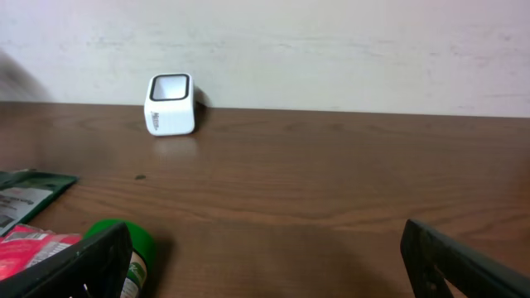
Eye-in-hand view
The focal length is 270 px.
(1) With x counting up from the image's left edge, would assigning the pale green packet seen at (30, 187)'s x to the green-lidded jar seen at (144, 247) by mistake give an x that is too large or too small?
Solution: too small
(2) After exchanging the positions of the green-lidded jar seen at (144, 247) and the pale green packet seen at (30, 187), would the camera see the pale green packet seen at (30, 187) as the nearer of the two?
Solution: yes
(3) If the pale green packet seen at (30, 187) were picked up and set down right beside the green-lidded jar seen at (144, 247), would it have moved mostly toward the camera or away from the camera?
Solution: toward the camera
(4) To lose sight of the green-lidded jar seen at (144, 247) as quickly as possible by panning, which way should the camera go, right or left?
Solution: right
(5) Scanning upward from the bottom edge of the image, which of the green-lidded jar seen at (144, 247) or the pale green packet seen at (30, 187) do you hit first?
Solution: the green-lidded jar
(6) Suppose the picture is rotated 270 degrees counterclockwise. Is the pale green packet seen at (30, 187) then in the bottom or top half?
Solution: top
